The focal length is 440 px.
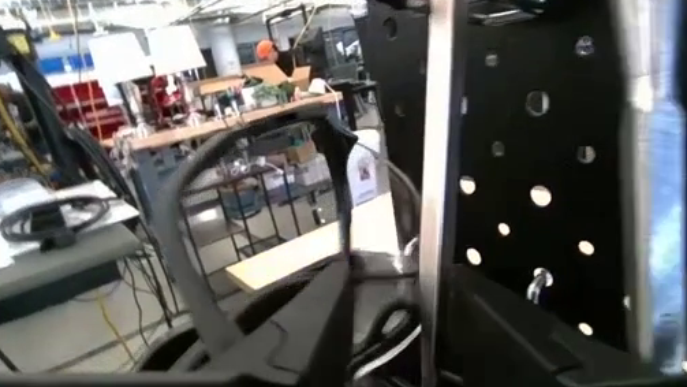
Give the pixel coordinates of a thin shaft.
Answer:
(433, 166)

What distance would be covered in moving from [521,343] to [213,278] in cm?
276.6

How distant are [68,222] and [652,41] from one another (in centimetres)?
92.0

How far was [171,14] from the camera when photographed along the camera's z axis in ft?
16.244

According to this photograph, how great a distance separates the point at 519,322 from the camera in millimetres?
72

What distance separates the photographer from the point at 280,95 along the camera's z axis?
8.892ft

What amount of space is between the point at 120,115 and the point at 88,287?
6.739ft

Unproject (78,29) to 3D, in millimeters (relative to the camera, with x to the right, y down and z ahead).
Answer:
(-2774, -1714, 4760)

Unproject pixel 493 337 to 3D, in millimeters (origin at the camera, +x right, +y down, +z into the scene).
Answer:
(26, 25, 75)

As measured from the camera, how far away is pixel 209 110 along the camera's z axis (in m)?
2.594

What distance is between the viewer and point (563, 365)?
0.191 feet

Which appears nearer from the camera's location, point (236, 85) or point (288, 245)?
point (288, 245)

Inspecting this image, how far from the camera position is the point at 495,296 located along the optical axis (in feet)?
0.272

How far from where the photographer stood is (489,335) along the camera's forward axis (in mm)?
77

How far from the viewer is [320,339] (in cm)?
6.6

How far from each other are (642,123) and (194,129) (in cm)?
251.4

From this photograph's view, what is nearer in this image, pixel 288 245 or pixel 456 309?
pixel 456 309

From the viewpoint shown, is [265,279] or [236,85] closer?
[265,279]
